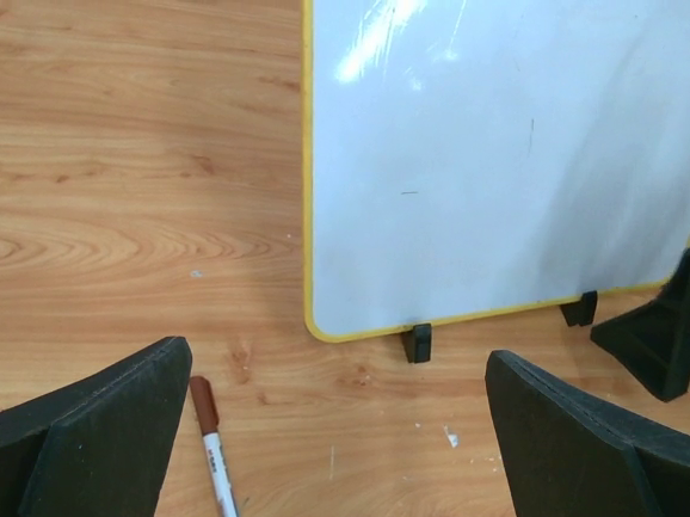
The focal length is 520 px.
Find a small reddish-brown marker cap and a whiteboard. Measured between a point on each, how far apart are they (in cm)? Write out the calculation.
Small reddish-brown marker cap: pixel (201, 391), depth ≈ 35.4 cm
Whiteboard: pixel (521, 119), depth ≈ 33.3 cm
Gap across the image ≈ 27.9 cm
Depth gap = 35.4 - 33.3 = 2.1 cm
Total distance = √(gap across the image² + depth gap²) = √(27.9² + 2.1²) = 28.0 cm
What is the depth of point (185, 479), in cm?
33.6
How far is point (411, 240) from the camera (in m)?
0.350
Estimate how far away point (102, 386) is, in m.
0.103
